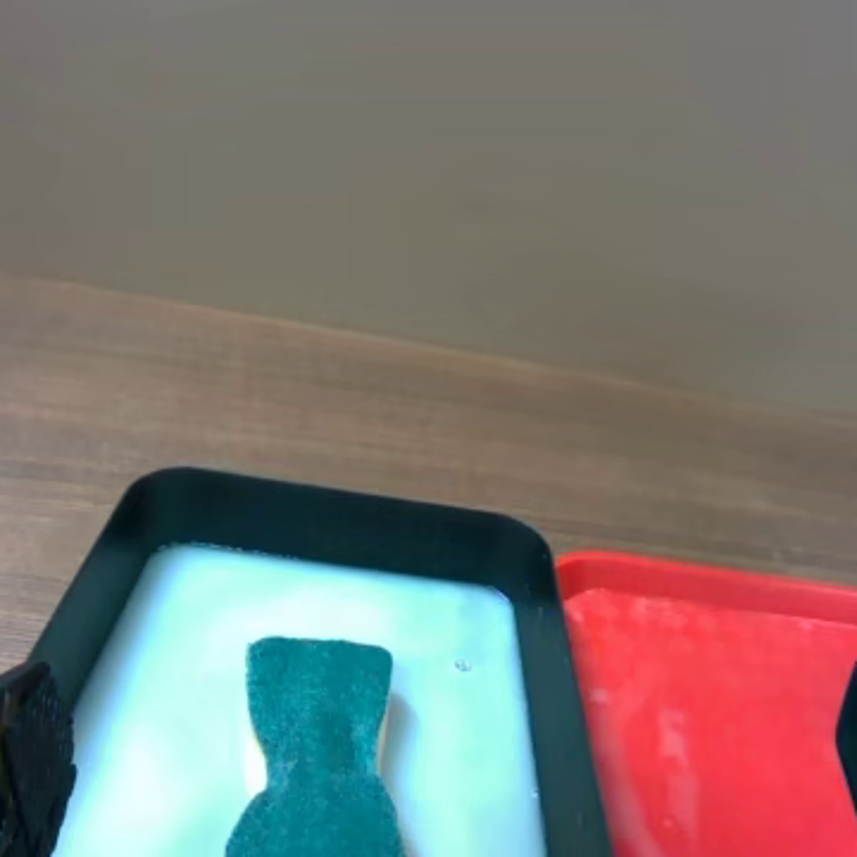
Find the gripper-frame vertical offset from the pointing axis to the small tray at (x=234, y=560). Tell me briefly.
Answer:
Move the gripper 138 mm down.
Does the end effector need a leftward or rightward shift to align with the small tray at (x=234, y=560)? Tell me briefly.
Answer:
Left!
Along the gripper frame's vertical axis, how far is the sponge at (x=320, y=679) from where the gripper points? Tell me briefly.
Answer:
You'd move 126 mm down.
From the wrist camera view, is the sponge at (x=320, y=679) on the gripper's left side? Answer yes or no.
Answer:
Yes
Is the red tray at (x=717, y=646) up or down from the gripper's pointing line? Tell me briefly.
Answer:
Move the gripper down.
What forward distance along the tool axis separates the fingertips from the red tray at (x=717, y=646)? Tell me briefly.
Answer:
The red tray at (x=717, y=646) is 217 mm ahead.
